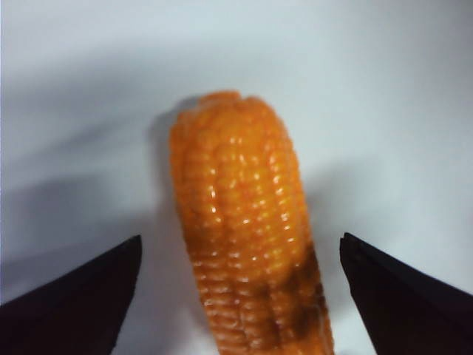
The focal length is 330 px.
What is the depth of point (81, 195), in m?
0.156
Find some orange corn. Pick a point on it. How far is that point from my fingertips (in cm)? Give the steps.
Where the fingertips would meet: pixel (242, 245), depth ≈ 13.3 cm
Orange corn: pixel (243, 245), depth ≈ 11.8 cm
Forward = object depth - fingertip depth = 11.8 - 13.3 = -1.5 cm
Right of the fingertips ≈ 0.0 cm
Down from the fingertips ≈ -0.3 cm
Total distance = √(forward² + right² + down²) = √((-1.5)² + 0.0² + (-0.3)²) = 1.5 cm
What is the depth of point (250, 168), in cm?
12.0
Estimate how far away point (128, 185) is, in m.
0.160
